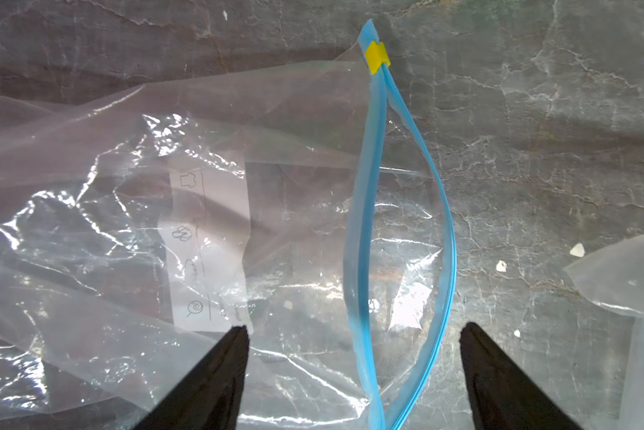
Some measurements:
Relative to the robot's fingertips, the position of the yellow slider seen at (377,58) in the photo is higher.
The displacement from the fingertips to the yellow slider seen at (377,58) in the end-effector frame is 13 millimetres to the right, 76 millimetres up and 106 millimetres forward.
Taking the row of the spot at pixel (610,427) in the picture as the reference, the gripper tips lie above it.
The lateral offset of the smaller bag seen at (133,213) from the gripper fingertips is 147 millimetres to the left.
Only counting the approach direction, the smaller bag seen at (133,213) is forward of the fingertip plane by 93 millimetres.
